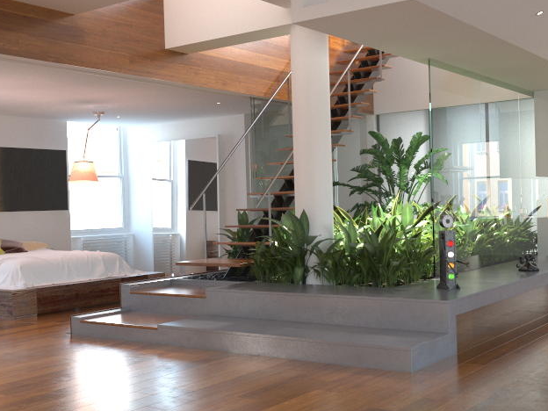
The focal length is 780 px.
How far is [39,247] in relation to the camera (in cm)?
969

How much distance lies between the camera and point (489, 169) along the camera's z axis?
796 cm

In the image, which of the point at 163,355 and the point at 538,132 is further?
the point at 538,132

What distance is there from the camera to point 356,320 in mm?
5631

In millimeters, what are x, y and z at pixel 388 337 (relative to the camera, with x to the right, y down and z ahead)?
(747, 865, 5128)

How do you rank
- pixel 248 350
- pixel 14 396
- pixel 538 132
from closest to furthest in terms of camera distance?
pixel 14 396 → pixel 248 350 → pixel 538 132

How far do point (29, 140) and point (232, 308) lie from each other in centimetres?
544

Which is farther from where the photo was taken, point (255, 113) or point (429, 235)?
point (255, 113)

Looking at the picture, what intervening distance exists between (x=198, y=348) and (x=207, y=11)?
3176 mm

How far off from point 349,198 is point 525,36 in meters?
4.61

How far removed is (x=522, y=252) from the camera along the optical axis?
8758mm

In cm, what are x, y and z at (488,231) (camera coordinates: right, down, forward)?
(213, 26, 790)

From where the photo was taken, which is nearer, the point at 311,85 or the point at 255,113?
the point at 311,85

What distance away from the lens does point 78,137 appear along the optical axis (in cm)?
1154

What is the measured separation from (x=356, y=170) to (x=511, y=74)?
8.37 ft

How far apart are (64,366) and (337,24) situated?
117 inches

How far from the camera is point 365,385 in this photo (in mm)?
4432

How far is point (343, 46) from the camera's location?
33.9 feet

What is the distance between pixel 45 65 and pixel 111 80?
4.20ft

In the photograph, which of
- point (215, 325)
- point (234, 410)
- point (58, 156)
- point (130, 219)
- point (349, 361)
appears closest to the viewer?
point (234, 410)

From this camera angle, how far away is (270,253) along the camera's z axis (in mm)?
6686

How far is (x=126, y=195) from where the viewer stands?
12.2 meters

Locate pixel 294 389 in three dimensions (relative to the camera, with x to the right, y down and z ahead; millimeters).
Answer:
(115, 1036, 4378)
